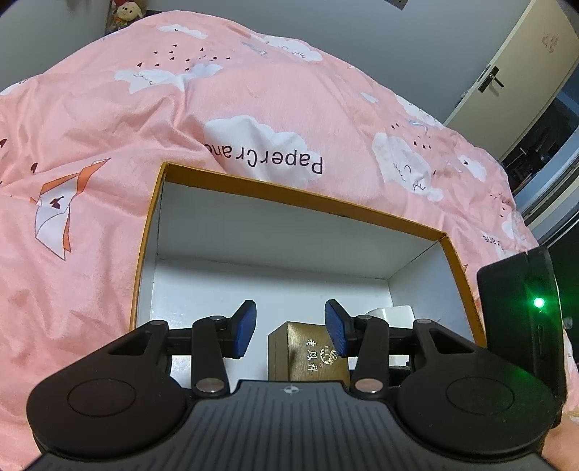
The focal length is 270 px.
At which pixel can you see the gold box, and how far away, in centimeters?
[308,353], 20.0 centimeters

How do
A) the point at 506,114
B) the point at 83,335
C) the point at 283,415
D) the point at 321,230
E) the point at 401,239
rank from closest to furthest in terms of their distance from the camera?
the point at 283,415
the point at 83,335
the point at 321,230
the point at 401,239
the point at 506,114

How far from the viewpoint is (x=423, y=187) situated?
0.540m

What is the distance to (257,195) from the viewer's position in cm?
19.6

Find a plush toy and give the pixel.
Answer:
[126,13]

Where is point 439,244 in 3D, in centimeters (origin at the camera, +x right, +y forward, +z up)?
(17.7, 28.6, -0.2)

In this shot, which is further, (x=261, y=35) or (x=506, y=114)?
(x=506, y=114)

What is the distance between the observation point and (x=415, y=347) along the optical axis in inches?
3.29

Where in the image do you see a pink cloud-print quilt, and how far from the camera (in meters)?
(144, 126), 0.298 meters

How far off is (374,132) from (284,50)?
0.543 meters

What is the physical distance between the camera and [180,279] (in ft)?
0.763

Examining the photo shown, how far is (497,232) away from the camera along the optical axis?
590 millimetres

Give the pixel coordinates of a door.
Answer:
(507, 65)

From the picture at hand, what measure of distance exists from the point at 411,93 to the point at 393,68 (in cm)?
23.6

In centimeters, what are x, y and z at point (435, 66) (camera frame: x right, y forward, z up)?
(100.7, 138.7, 122.7)

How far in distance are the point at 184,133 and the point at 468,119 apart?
7.004 feet

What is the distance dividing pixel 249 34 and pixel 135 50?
0.457 m

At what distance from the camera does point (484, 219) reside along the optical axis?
0.598m

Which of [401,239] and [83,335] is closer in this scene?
[83,335]

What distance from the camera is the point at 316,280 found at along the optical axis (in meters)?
0.302

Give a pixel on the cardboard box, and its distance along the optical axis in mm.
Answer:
[297, 197], 206 mm

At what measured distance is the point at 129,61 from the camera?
0.401 meters
